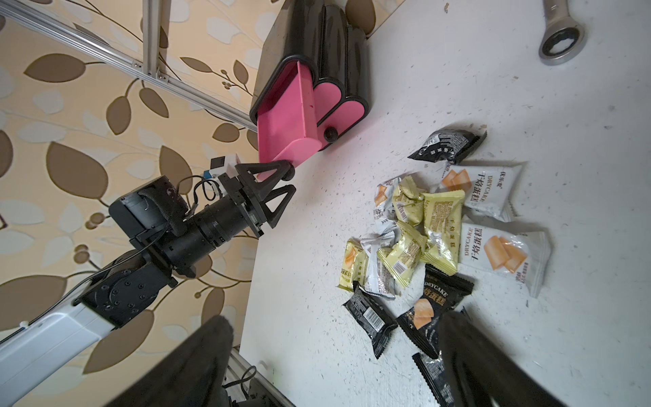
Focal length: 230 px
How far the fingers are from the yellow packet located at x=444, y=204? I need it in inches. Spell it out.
Eight inches.

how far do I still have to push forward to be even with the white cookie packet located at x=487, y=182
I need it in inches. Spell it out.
Six inches.

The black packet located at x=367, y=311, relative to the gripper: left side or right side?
Right.

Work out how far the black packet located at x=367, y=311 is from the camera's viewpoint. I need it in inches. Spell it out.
Twelve inches.

